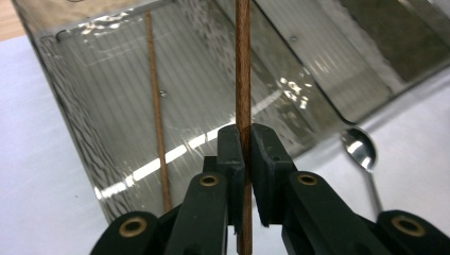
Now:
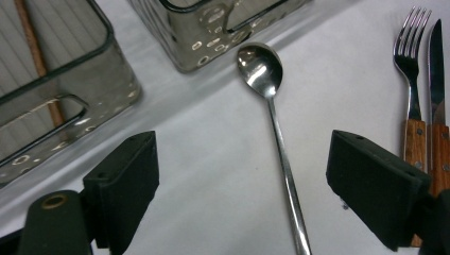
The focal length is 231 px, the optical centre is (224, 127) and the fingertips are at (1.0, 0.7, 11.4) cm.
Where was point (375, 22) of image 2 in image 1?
[438, 116]
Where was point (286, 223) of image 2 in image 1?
out of view
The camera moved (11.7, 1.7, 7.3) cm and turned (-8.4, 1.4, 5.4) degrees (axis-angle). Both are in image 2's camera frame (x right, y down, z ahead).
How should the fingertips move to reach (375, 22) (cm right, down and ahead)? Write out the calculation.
Match in image 1: (438, 116)
Lens distortion: small
With the camera's turn undone = (438, 116) rotated by (8.4, -1.4, -5.4) degrees = (429, 62)
Disparity in x = 429 - 375 = 54 px
Pixels from centre = 429 - 224 = 205 px
Depth = (focal length × move right - pixels from centre × move ahead) / disparity = (231 × 11.7 - 205 × 7.3) / 54 = (2702.7 - 1496.5) / 54 = 1206.2 / 54 = 22.3 cm
Right of the camera = (x - centre x) × depth / focal length = (375 - 224) × 22.3 / 231 = 14.6 cm
Down from the camera = (y - centre y) × depth / focal length = (22 - 127) × 22.3 / 231 = -10.1 cm
Offset = (right, down, depth) - fingertips = (14.6, -10.1, 22.3) - (1.0, 0.7, 11.4) = (13.6, -10.8, 10.9) cm
Would the fingertips close on that exact spot? no
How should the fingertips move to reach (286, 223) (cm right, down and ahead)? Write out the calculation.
Match in image 1: out of view, so can't triangulate
Depth ≈ 17.1 cm
Right of the camera = (x - centre x) × depth / focal length = (286 - 224) × 17.1 / 231 = 4.6 cm
Down from the camera = (y - centre y) × depth / focal length = (223 - 127) × 17.1 / 231 = 7.1 cm
Offset = (right, down, depth) - fingertips = (4.6, 7.1, 17.1) - (1.0, 0.7, 11.4) = (3.6, 6.4, 5.7) cm
Would the fingertips close on that exact spot? no
